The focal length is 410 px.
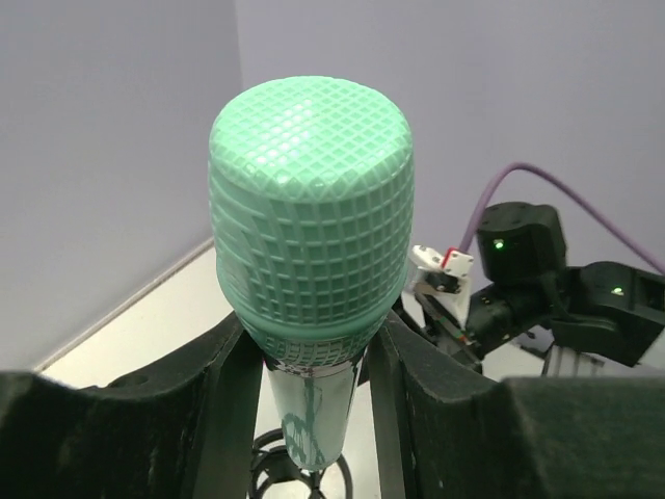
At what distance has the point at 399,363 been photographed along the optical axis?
0.084 meters

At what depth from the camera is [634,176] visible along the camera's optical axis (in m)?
0.559

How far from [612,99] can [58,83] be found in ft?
2.382

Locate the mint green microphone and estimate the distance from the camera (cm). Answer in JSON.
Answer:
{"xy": [310, 239], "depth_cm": 6.6}

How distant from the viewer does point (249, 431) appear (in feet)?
0.355

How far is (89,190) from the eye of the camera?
0.631m

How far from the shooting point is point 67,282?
2.174ft

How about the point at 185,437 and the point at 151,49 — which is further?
the point at 151,49

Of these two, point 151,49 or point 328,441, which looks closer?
point 328,441

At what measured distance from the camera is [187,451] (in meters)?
0.064

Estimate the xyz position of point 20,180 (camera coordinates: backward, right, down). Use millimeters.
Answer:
(-537, -420, -99)

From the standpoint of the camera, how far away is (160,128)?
2.289ft

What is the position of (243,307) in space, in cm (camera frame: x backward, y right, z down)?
(-8.3, -1.9, 1.1)

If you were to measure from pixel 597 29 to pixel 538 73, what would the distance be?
0.078 m

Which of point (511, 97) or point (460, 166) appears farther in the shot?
point (460, 166)

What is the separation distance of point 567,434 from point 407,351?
61 millimetres

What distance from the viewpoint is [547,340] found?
786mm
